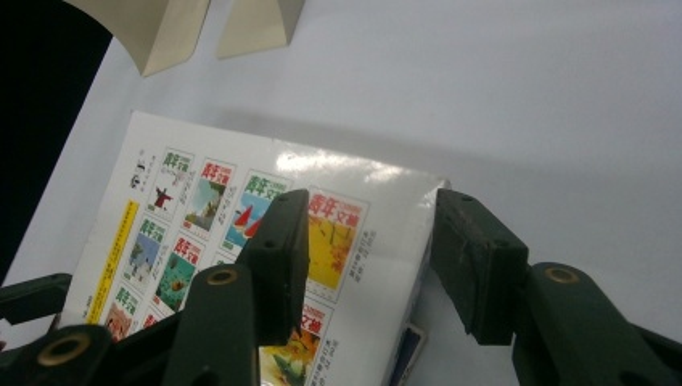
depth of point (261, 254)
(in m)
0.070 m

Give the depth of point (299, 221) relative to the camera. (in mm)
85 mm

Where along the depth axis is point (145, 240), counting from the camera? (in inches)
7.0 in

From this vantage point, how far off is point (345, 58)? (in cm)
19.0 cm

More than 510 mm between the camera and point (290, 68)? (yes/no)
No

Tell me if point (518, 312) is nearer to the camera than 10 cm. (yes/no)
Yes

